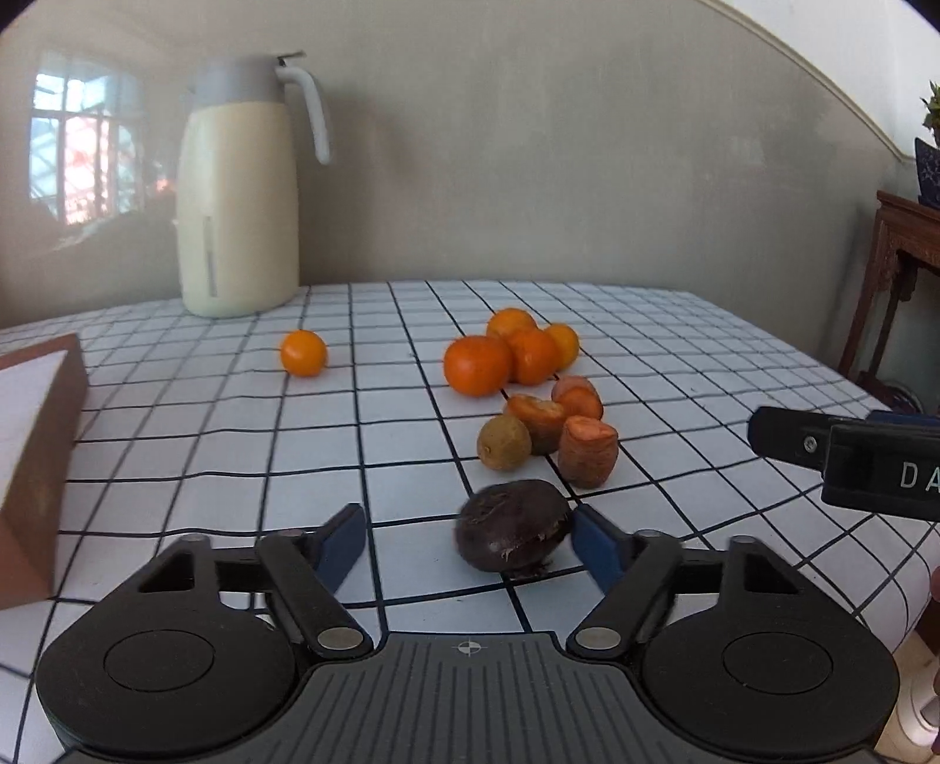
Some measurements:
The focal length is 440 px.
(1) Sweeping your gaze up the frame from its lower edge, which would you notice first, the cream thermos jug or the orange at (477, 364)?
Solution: the orange
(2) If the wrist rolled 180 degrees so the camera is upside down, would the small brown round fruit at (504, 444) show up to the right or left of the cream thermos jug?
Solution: left
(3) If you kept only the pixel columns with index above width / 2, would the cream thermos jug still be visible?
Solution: no
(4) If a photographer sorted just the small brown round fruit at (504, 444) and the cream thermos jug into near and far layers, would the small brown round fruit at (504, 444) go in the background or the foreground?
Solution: the foreground
